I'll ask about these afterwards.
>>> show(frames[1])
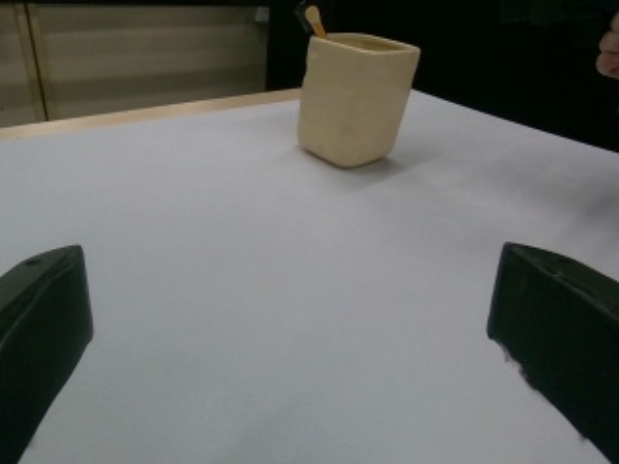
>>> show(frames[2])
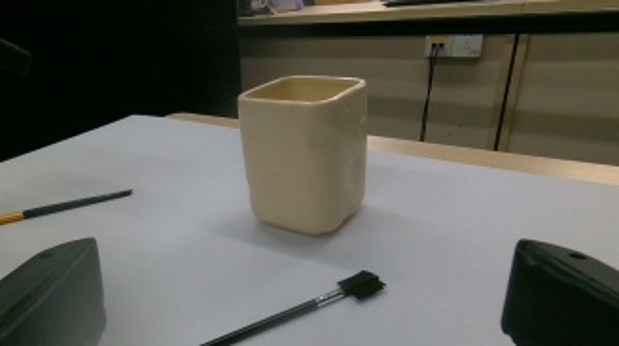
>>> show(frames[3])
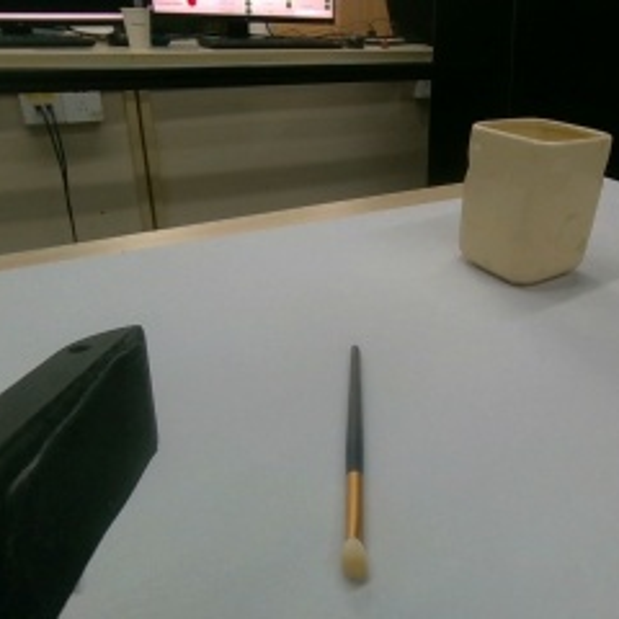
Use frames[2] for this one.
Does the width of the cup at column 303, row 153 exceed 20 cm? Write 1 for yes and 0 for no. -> 0
